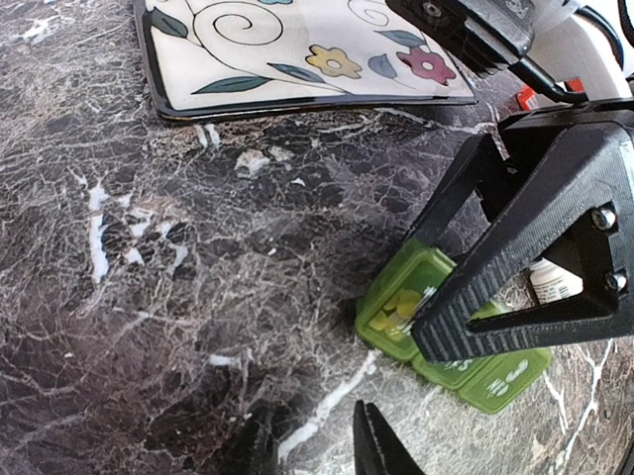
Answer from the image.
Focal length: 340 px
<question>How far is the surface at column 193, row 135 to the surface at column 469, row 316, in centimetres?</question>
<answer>12.7cm</answer>
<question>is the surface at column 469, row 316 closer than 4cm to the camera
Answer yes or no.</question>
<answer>No</answer>
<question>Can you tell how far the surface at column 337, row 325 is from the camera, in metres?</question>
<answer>0.130m</answer>
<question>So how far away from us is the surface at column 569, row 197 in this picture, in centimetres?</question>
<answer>6.5cm</answer>
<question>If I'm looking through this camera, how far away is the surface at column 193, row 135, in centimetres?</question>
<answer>13.8cm</answer>
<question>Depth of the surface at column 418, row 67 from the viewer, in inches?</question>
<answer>8.0in</answer>
